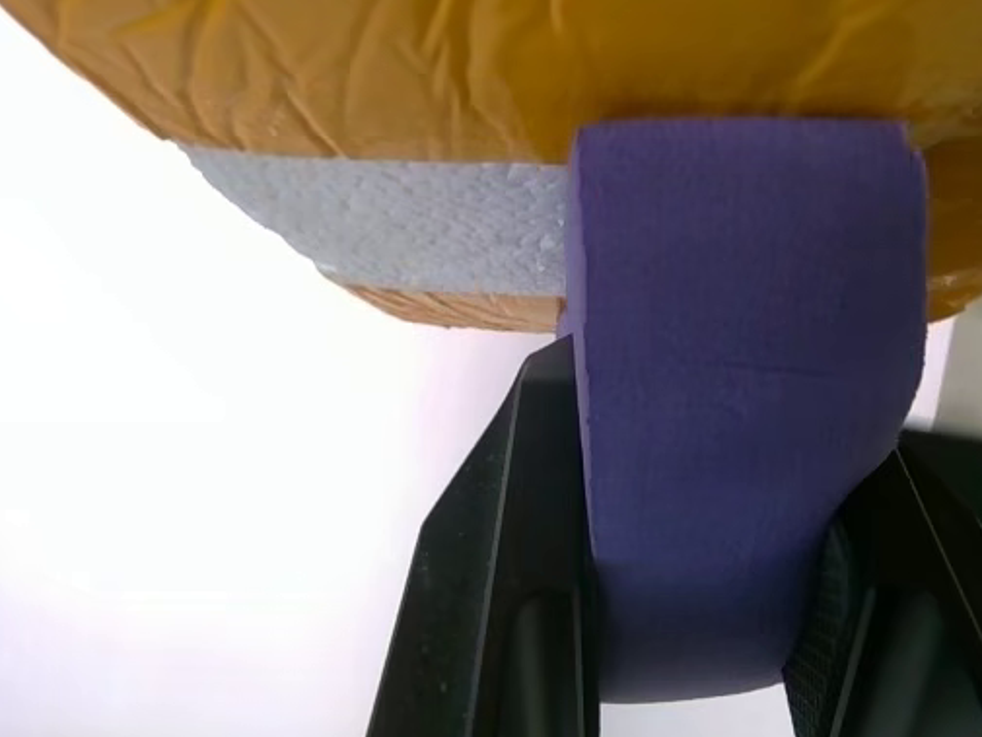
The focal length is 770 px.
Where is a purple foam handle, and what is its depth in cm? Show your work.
Pixel: (745, 387)
Edge pixels: (578, 410), (909, 410)
Apparent size = 909 - 578 = 331 px
True size ~ 2.7 cm
Distance = focal length * true size / apparent size = 770 * 2.7 / 331 = 6.3 cm
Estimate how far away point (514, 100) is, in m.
0.061
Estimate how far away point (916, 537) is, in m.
0.062
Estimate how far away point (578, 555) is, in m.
0.059
